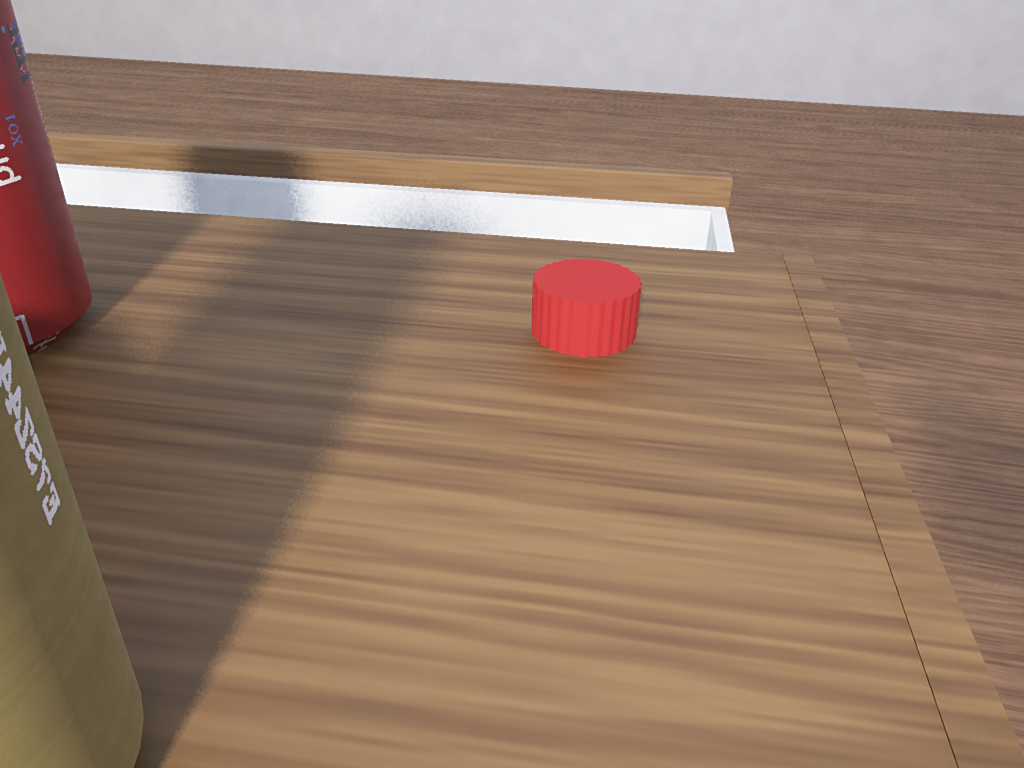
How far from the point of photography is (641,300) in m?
0.278

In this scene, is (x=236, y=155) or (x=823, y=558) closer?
(x=823, y=558)

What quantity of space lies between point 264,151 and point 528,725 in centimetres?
42.3

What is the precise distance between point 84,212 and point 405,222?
0.182m

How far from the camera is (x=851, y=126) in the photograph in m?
2.299

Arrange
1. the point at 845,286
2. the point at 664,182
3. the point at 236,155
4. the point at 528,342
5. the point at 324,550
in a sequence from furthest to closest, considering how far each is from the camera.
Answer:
the point at 845,286
the point at 236,155
the point at 664,182
the point at 528,342
the point at 324,550

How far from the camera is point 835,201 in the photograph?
5.651 ft

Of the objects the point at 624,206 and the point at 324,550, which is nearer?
the point at 324,550

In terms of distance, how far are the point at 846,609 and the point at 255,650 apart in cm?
11.3

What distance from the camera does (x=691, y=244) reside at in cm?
46.0

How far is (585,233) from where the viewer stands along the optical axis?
18.36 inches

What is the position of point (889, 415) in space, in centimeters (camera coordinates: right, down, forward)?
(47.0, 3.9, 100.8)

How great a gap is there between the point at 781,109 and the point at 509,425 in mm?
2552

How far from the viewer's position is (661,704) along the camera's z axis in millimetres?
139

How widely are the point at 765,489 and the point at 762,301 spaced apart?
4.21 inches

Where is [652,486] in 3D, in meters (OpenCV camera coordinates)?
(0.033, 0.024, 0.190)

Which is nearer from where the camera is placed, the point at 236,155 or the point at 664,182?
the point at 664,182

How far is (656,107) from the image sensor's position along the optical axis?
2.466 meters

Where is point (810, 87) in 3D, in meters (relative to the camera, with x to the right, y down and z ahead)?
(0.940, -0.934, 2.546)

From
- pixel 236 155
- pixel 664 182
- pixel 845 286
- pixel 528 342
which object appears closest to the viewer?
pixel 528 342

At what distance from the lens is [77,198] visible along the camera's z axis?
1.660ft

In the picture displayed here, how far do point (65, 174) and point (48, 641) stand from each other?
1.590 feet

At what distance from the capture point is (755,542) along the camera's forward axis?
0.571ft
